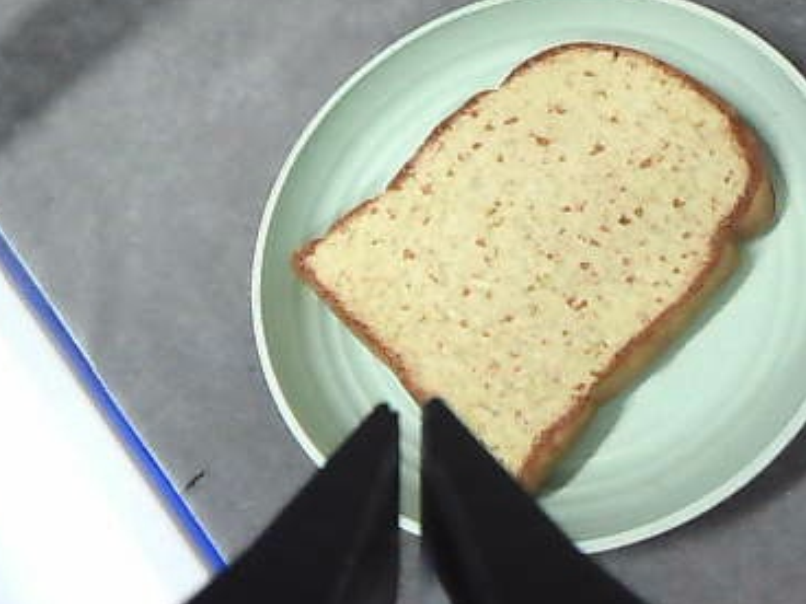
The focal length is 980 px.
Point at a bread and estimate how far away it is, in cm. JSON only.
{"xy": [566, 219], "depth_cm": 32.0}
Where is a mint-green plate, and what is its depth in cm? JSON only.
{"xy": [734, 388], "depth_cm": 30.2}
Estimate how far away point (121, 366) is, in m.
0.387
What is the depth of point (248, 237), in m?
0.395
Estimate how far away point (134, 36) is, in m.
0.469
